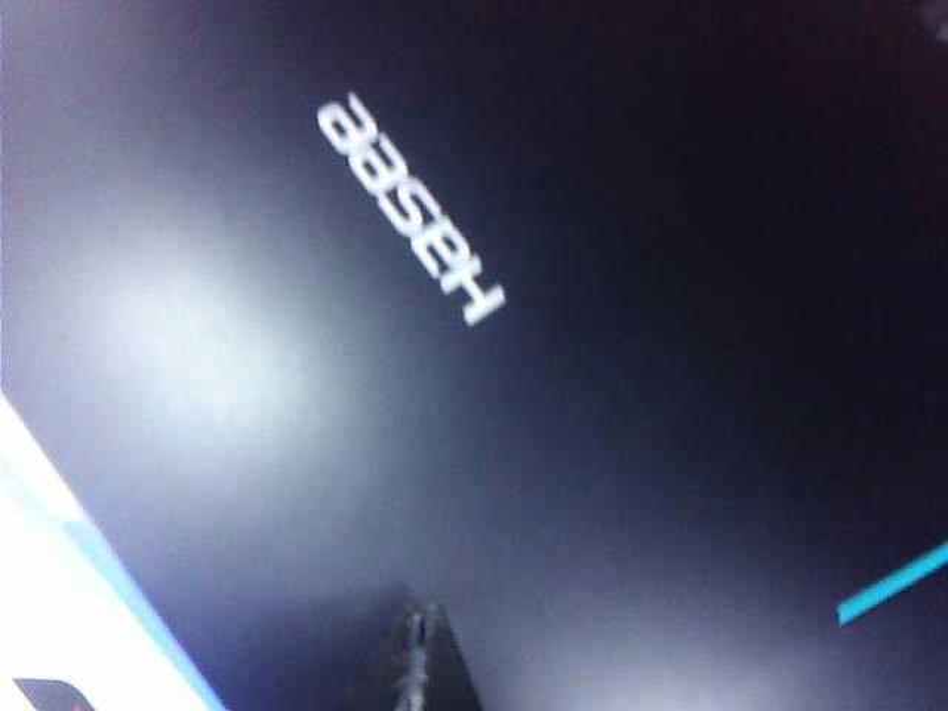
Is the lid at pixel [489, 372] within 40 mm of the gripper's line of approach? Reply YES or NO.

YES

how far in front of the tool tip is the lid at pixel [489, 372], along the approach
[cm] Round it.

4

